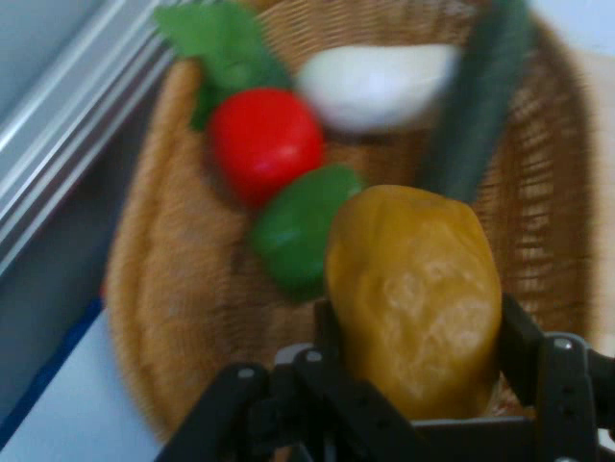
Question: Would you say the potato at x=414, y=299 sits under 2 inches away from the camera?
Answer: no

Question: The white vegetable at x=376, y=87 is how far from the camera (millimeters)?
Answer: 366 millimeters

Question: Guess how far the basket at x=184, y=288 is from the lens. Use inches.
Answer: 14.1 inches

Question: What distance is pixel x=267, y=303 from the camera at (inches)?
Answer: 14.5 inches

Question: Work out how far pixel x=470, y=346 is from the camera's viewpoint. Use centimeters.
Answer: 15.4 centimeters

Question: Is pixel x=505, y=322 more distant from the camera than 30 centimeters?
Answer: no

